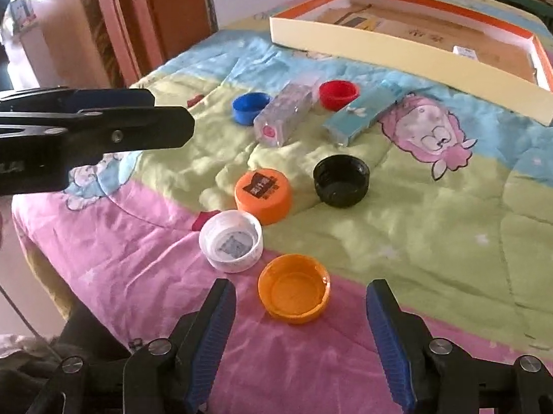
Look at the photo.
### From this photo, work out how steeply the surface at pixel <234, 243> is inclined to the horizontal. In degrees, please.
21°

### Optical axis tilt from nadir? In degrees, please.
39°

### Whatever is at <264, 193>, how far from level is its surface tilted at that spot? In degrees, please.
2°

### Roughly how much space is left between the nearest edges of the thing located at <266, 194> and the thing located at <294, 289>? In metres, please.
0.026 meters

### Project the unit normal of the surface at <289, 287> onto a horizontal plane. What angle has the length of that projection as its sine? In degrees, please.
4°

